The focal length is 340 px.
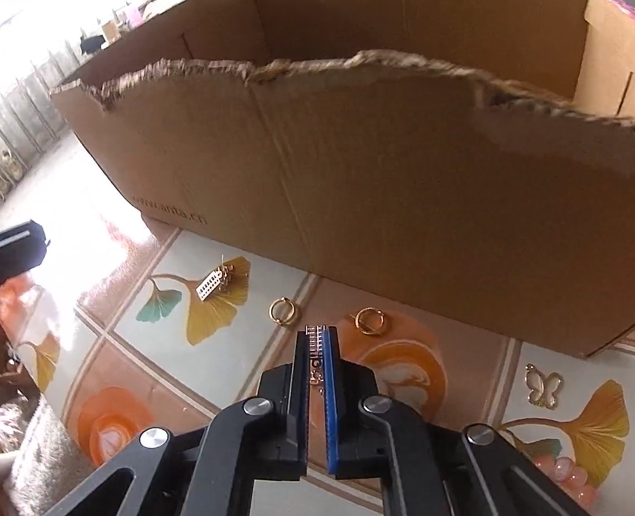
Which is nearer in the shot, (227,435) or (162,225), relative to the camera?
(227,435)

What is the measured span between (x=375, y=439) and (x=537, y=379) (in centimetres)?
10.5

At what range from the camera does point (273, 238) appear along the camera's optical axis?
169 millimetres

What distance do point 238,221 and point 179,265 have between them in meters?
0.060

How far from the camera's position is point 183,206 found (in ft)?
0.620

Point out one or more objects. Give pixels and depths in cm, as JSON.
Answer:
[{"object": "beaded earring", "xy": [316, 339], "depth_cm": 11.5}]

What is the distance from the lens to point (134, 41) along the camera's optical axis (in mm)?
176

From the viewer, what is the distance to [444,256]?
12.1 centimetres

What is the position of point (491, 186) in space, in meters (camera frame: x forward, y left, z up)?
(0.086, -0.050, 0.021)

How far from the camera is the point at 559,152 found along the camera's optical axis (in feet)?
0.215

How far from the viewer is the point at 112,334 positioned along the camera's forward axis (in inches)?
7.12

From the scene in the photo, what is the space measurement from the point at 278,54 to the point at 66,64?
7.874ft

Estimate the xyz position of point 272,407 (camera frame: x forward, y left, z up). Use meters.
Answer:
(0.077, 0.011, -0.037)

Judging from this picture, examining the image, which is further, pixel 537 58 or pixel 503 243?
pixel 537 58

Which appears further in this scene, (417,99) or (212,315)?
(212,315)

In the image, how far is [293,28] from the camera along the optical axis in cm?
28.4

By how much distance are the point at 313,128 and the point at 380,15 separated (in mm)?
230

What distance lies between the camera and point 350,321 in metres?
0.161
